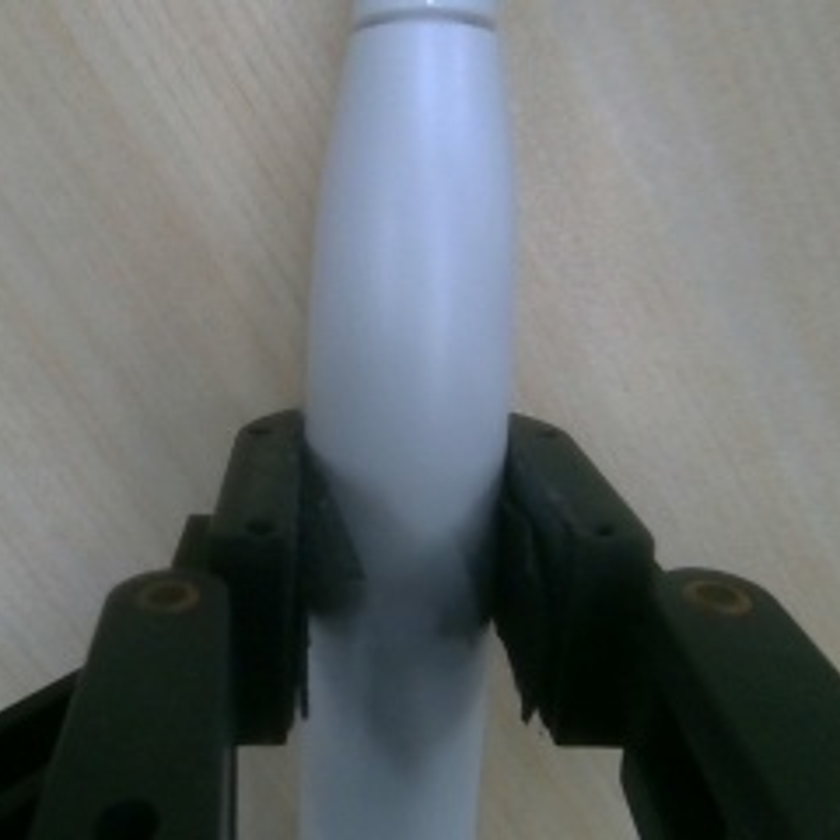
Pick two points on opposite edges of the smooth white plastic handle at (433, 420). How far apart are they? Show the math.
Physical size ≈ 2.2 cm
Edge pixels: (309, 417), (505, 422)
Size in the image = √((505 − 309)² + (422 − 417)²) = 196 px
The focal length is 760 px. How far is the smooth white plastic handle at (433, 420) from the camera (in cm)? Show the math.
Depth = focal length × physical size ÷ size in the image = 760 × 2.2 ÷ 196 = 8.5 cm
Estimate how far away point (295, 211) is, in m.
0.107
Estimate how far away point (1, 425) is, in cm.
11.3
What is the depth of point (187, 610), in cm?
6.7
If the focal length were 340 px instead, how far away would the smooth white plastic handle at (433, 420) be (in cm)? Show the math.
Depth = focal length × physical size ÷ size in the image = 340 × 2.2 ÷ 196 = 3.8 cm
